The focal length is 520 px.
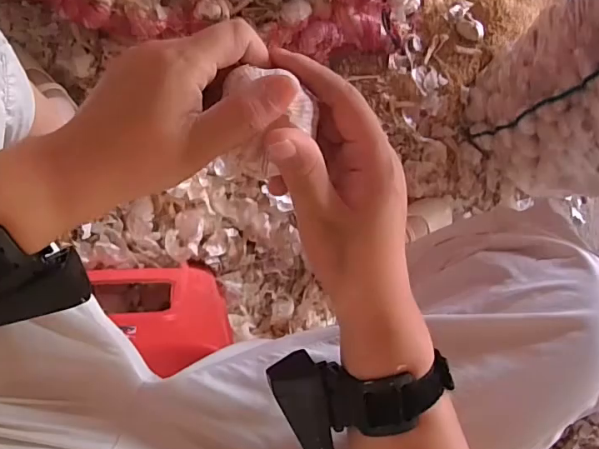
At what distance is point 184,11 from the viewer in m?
0.630

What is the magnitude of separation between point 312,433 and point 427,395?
0.075 m

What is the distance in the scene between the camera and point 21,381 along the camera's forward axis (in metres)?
0.289

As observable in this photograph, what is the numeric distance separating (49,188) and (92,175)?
0.022m

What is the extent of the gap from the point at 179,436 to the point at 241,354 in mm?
79

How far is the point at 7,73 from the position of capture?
39.9cm

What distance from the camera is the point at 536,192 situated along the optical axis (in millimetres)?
798

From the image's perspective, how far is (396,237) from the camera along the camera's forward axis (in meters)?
0.264

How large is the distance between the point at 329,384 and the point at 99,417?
14.7 cm

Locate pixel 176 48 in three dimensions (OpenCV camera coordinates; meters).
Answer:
(-0.054, -0.084, 0.227)

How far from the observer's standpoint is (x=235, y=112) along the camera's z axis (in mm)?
229

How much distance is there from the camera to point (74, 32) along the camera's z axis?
63.7 centimetres

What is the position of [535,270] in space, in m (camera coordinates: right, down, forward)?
(0.198, 0.033, 0.390)

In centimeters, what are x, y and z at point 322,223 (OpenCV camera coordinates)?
(1.1, -0.1, 25.5)

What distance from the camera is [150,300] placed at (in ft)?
2.084

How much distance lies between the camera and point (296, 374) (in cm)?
29.3
